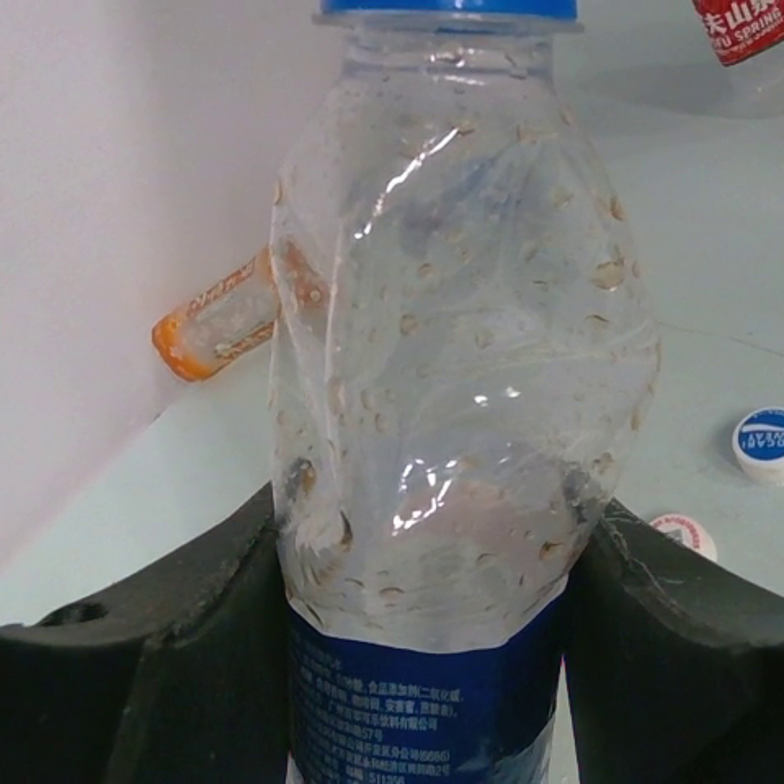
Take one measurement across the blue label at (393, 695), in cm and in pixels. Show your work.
Real span ≈ 3.9 cm
Edges: (293, 699), (556, 691)
Span in the image = √((556 - 293)² + (699 - 691)²) = 263 px
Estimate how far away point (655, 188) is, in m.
0.44
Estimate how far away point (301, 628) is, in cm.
9.3
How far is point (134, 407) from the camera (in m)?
0.66
